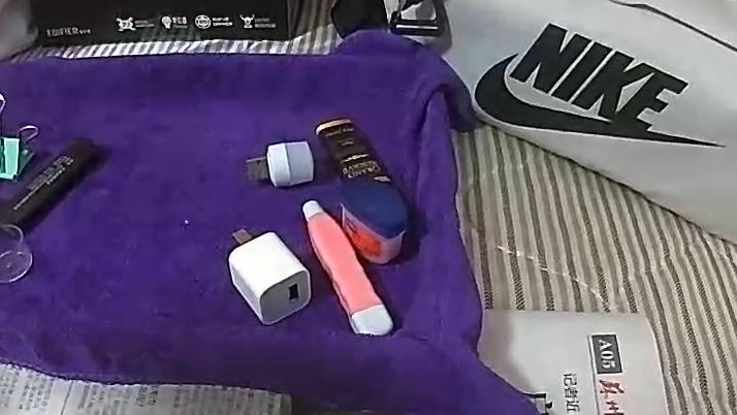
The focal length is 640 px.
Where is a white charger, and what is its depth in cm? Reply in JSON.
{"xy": [268, 287], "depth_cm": 27.3}
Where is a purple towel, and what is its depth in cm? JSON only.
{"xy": [167, 214], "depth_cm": 33.9}
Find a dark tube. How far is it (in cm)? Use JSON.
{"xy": [355, 150], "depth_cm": 34.9}
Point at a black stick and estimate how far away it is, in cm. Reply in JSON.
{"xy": [53, 183], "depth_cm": 34.7}
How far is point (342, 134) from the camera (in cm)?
35.9
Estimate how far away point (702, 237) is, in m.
0.319
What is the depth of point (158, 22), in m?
0.454
